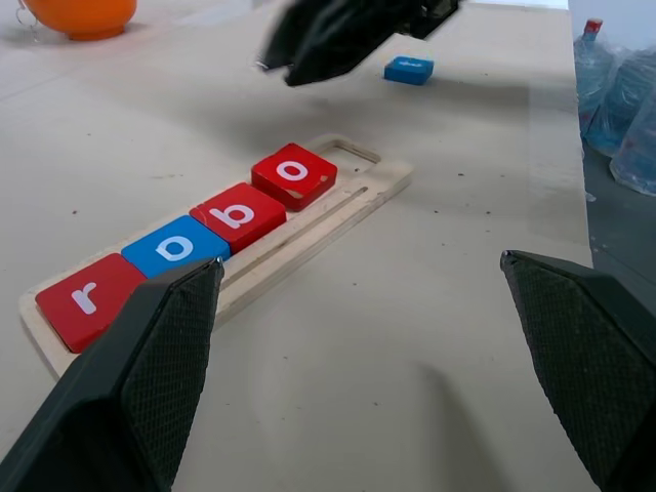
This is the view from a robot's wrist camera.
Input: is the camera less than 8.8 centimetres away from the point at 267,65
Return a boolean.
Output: false
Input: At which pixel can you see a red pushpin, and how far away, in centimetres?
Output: This photo doesn't show any red pushpin.
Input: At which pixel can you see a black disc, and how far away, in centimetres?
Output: I can't find the black disc in this picture.
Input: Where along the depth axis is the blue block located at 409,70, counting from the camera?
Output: about 30.9 centimetres
